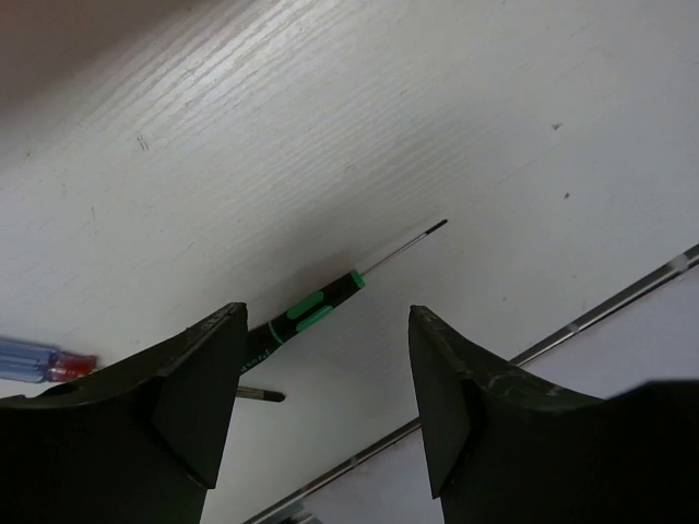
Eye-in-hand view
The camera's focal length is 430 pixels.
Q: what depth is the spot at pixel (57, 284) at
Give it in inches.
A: ~8 inches
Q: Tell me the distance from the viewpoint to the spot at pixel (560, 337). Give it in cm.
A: ~24 centimeters
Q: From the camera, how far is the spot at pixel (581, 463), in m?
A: ~0.05 meters
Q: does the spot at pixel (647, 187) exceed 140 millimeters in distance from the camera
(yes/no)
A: Yes
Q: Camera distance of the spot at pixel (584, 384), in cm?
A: ~25 centimeters
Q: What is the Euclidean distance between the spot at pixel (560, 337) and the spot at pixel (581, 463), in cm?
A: ~21 centimeters
